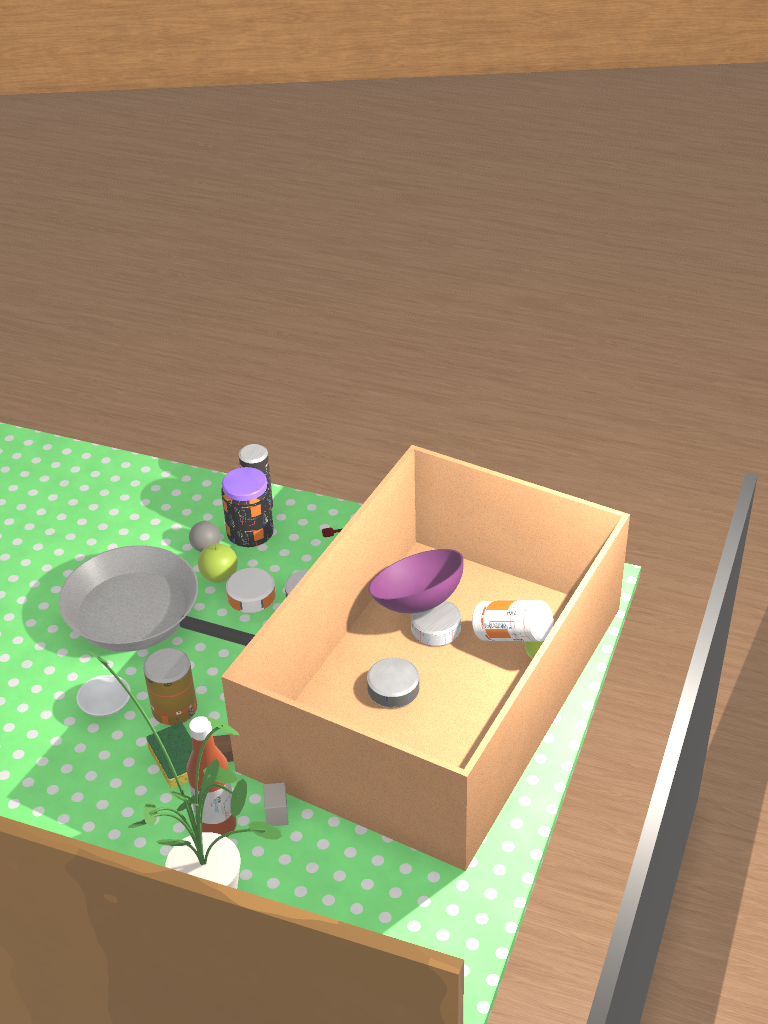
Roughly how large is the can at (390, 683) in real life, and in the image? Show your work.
Actual span ≈ 8.2 cm
Edge pixels: (367, 683), (418, 683)
Span in the image = 418 - 367 = 51 px
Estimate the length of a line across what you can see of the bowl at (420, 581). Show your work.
Actual span ≈ 15.7 cm
Edge pixels: (375, 600), (463, 565)
Span in the image = √((463 - 375)² + (600 - 565)²) = 95 px
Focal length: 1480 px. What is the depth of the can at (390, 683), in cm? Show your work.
Depth = focal length × actual span / span in the image = 1480 × 8.2 / 51 = 238.0 cm
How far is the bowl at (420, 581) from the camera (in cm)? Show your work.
Depth = focal length × actual span / span in the image = 1480 × 15.7 / 95 = 244.6 cm
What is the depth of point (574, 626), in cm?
230.3
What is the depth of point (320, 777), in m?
2.20
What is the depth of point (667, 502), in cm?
367.9
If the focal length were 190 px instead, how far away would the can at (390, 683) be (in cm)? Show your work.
Depth = focal length × actual span / span in the image = 190 × 8.2 / 51 = 30.5 cm
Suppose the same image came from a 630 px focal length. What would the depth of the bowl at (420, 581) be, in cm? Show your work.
Depth = focal length × actual span / span in the image = 630 × 15.7 / 95 = 104.1 cm
